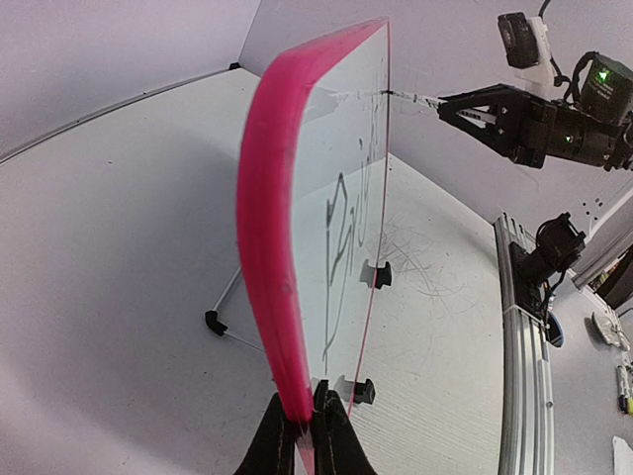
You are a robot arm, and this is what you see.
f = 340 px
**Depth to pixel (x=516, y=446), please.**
approximately 30 centimetres

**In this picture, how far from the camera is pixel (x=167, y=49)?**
approximately 52 centimetres

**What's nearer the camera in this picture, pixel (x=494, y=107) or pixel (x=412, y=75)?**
pixel (x=494, y=107)

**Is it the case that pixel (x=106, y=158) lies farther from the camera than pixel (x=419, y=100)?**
yes

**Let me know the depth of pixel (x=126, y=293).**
approximately 28 centimetres

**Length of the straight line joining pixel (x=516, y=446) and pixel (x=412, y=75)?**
approximately 68 centimetres

